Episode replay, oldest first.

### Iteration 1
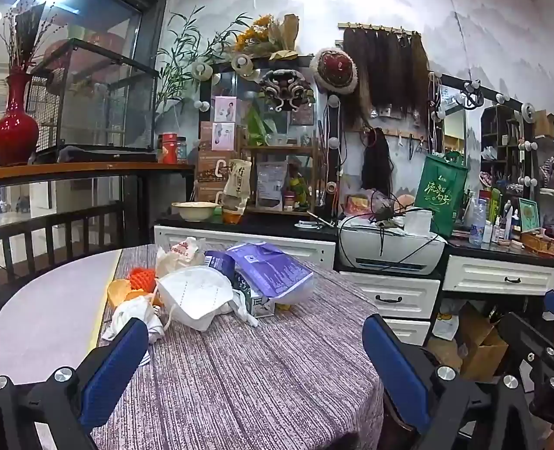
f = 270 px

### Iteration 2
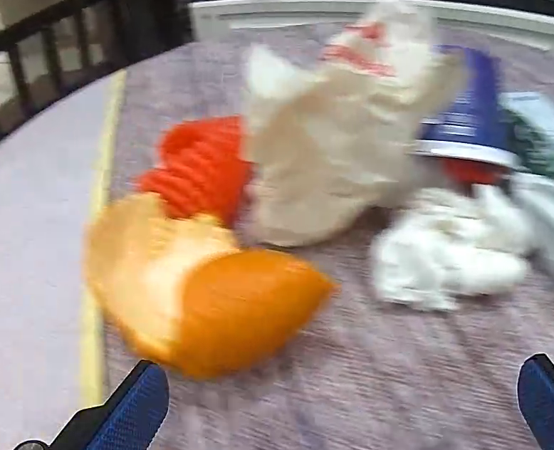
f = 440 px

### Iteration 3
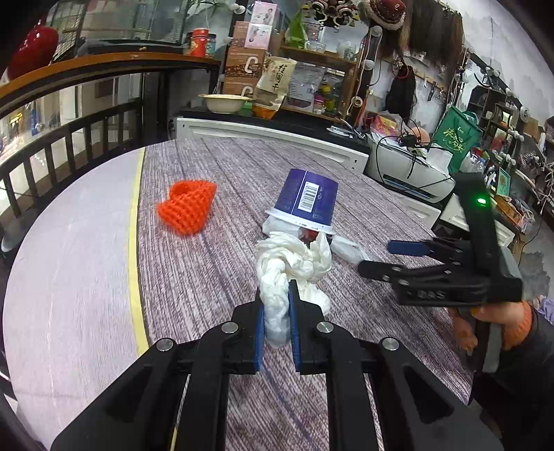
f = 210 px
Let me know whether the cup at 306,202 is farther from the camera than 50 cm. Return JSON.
{"estimate": false}

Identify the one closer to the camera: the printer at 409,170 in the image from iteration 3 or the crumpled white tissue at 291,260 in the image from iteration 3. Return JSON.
{"estimate": "crumpled white tissue"}

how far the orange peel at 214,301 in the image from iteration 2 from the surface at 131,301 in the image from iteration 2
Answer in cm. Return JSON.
{"estimate_cm": 4.0}

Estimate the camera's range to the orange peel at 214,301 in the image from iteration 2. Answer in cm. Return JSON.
{"estimate_cm": 14.8}

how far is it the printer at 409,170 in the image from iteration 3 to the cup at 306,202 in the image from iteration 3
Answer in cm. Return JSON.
{"estimate_cm": 67.4}

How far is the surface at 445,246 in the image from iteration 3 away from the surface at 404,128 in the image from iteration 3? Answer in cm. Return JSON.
{"estimate_cm": 85.9}

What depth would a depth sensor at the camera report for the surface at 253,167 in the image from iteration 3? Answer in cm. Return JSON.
{"estimate_cm": 43.2}

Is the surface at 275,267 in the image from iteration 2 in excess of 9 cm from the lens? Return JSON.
{"estimate": true}

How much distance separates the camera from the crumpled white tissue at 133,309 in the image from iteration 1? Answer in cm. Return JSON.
{"estimate_cm": 30.2}

